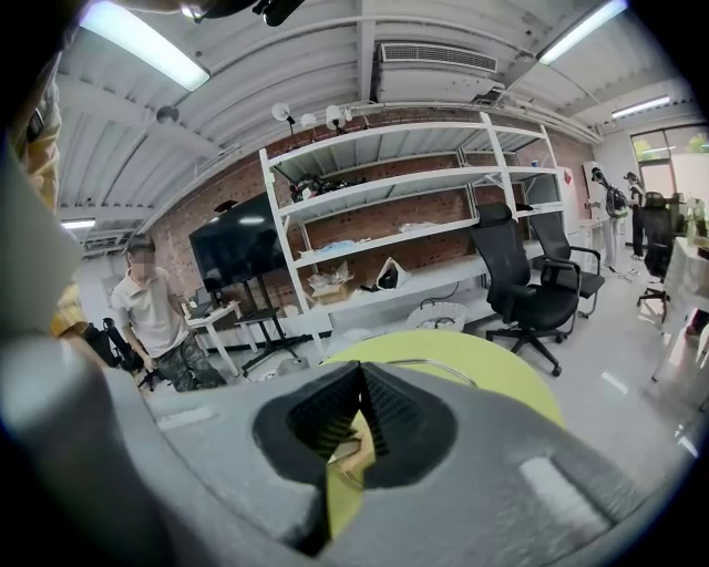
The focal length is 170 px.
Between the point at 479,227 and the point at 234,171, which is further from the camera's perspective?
the point at 234,171

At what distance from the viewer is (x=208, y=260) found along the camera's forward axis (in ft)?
5.015

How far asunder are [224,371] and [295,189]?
2.431 meters

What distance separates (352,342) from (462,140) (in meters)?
2.361

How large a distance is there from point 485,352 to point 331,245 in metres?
1.198

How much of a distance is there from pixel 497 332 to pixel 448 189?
1623mm

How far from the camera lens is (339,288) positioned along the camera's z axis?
1.371m

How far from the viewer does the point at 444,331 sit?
0.501m

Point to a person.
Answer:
[152,315]

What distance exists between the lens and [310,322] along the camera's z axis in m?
1.402

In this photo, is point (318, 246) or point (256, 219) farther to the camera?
point (318, 246)

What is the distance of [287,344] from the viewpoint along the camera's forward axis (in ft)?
6.167

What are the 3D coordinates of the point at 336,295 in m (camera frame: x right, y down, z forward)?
(-0.181, 0.128, 1.388)

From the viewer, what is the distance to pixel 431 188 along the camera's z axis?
1.642 metres

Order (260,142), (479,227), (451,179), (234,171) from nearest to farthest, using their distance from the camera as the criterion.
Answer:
(479,227) → (451,179) → (260,142) → (234,171)

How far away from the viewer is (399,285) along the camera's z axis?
4.571ft

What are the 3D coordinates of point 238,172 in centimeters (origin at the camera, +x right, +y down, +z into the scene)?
(-157.4, -142.3, 171.8)

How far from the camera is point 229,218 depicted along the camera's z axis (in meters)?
1.400
